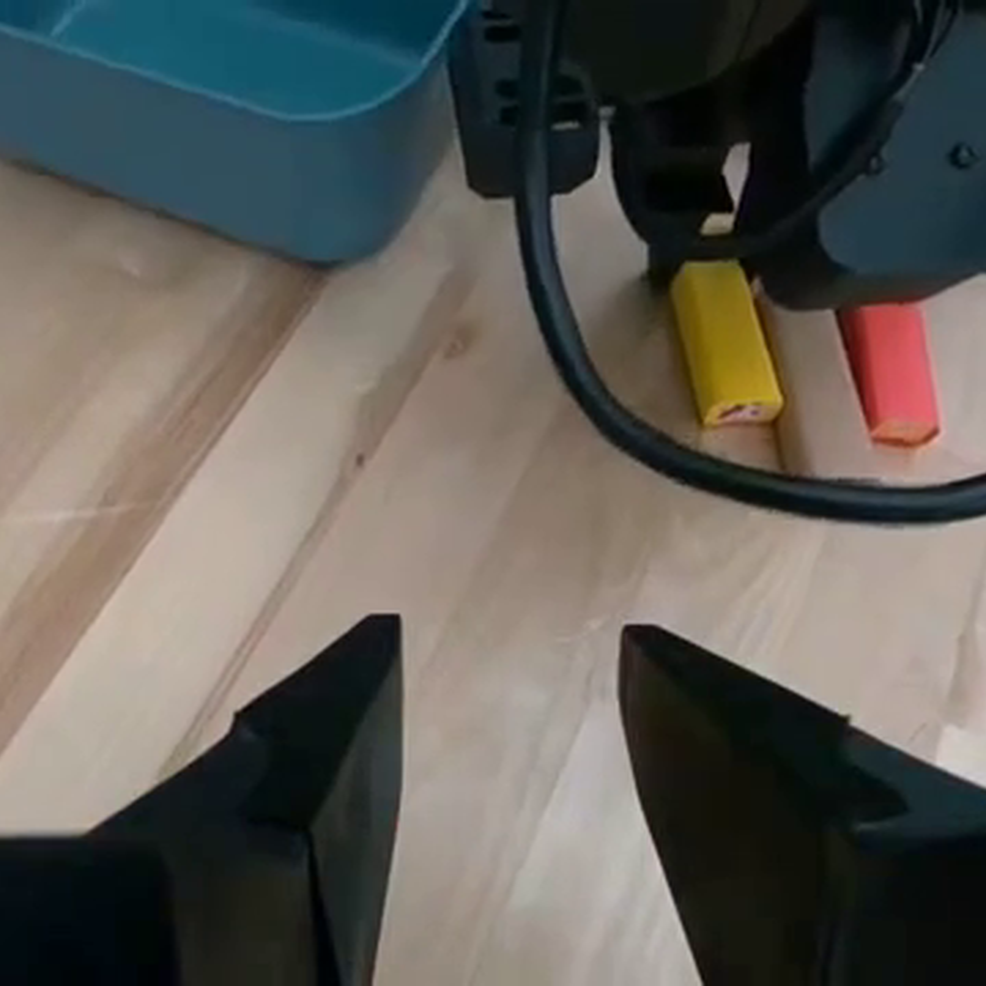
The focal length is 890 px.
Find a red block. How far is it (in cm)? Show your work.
Position in the image: (880, 327)
Edge pixels: (856, 382), (929, 369)
Apparent size = √((929 - 856)² + (382 - 369)²) = 74 px
Actual size ≈ 2.5 cm
Distance = focal length × actual size / apparent size = 890 × 2.5 / 74 = 30.1 cm
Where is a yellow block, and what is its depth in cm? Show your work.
Position in the image: (735, 384)
Edge pixels: (686, 354), (762, 333)
Apparent size = √((762 - 686)² + (354 - 333)²) = 79 px
Actual size ≈ 2.6 cm
Distance = focal length × actual size / apparent size = 890 × 2.6 / 79 = 29.3 cm
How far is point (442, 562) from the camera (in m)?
0.27
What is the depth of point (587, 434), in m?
0.29
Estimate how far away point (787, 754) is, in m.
0.07
